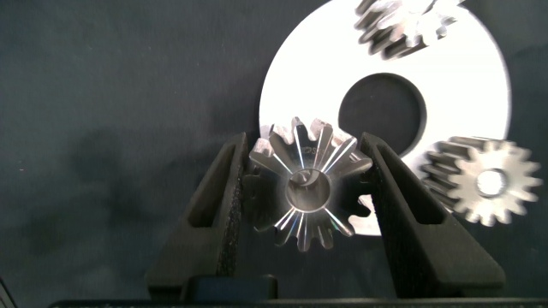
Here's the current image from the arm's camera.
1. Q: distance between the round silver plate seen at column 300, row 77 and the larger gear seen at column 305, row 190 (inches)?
about 2.9 in
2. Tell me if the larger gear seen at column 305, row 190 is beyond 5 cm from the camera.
yes
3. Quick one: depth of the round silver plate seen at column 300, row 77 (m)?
about 0.152 m
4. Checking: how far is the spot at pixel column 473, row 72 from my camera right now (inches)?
about 5.9 in
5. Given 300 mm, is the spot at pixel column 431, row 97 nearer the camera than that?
yes
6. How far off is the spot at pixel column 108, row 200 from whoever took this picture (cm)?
about 17.2 cm
